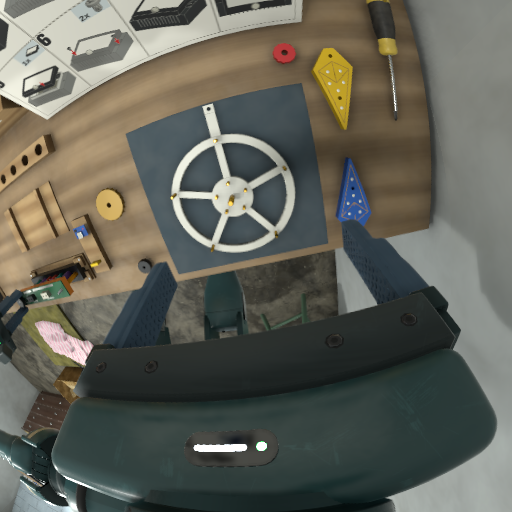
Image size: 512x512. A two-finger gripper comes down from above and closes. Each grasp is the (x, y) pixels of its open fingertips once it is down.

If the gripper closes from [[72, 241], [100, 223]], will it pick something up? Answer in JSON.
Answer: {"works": true}

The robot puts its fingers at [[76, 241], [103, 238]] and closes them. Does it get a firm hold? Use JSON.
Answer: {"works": true}

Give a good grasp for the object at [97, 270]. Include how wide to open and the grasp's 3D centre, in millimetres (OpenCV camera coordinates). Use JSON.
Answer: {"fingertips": [[80, 248], [103, 240]], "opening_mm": 62, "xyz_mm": [-298, -20, 384]}

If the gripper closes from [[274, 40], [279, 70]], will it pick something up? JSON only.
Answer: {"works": true}

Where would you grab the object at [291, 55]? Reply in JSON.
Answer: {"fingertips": [[265, 48], [301, 62]]}

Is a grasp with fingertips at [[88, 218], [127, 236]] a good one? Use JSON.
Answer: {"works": false, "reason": "misses"}

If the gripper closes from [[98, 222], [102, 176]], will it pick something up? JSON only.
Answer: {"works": false, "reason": "slips"}

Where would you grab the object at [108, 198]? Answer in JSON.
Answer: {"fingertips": [[109, 226], [114, 179]]}

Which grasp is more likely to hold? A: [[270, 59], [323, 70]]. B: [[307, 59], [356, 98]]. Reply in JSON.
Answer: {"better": "B", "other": "finger_hits_object"}

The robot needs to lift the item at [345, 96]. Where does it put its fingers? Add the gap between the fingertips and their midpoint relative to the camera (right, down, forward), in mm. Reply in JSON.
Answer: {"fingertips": [[299, 75], [358, 86]], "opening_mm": 85, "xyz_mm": [101, -238, 270]}

